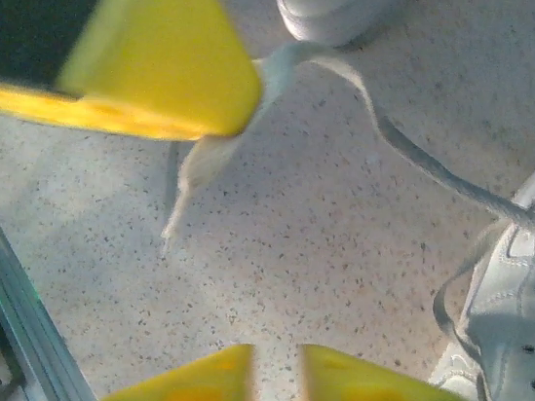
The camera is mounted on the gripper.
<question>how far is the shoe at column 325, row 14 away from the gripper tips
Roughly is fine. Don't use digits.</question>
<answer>Two hundred sixty-three millimetres.</answer>
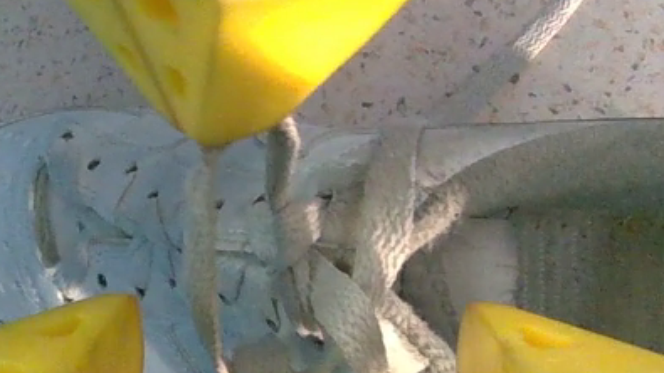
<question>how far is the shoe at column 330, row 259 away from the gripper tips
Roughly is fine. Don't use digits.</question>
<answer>Nineteen millimetres.</answer>
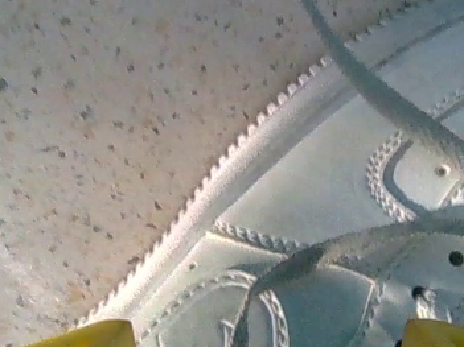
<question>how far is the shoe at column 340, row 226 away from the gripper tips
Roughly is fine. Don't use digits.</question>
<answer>Forty-eight millimetres.</answer>
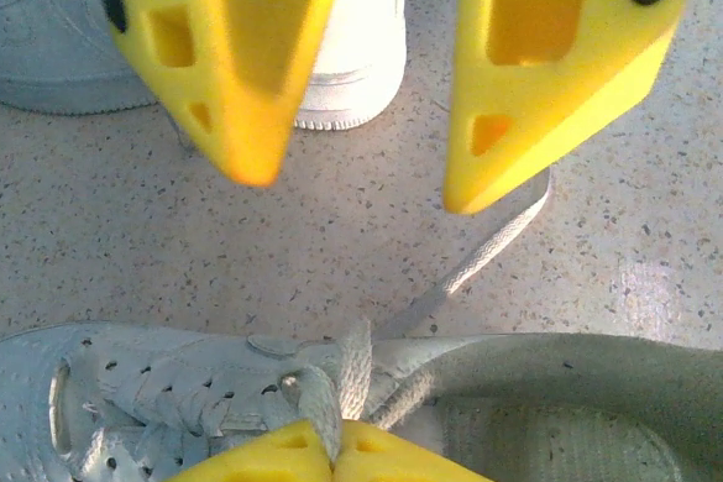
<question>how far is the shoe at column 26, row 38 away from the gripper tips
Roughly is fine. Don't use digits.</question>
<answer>Two hundred seventy millimetres.</answer>
